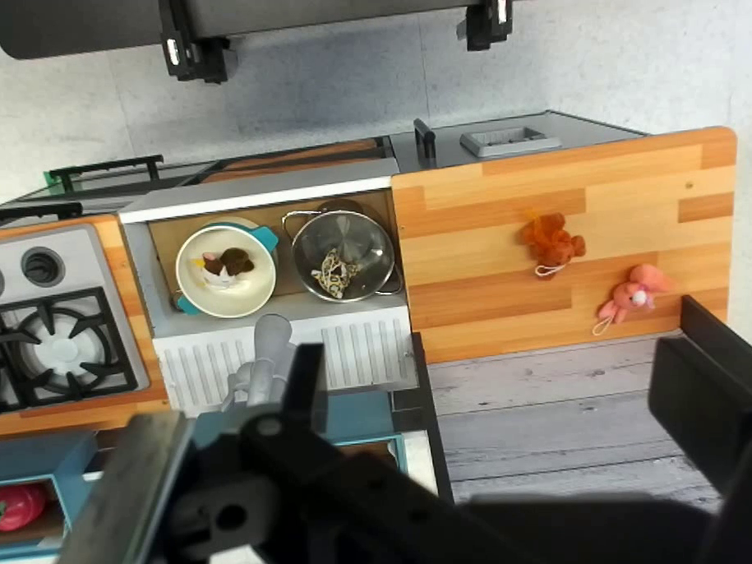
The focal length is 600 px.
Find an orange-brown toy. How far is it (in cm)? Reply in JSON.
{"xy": [551, 241], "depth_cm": 67.0}
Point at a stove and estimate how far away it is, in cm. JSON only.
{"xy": [6, 321], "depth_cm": 73.0}
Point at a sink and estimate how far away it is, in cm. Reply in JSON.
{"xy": [261, 190], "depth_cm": 73.3}
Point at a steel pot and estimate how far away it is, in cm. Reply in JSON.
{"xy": [369, 247], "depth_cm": 76.7}
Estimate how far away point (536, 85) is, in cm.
121.9
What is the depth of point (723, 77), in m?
1.225
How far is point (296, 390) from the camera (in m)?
0.128
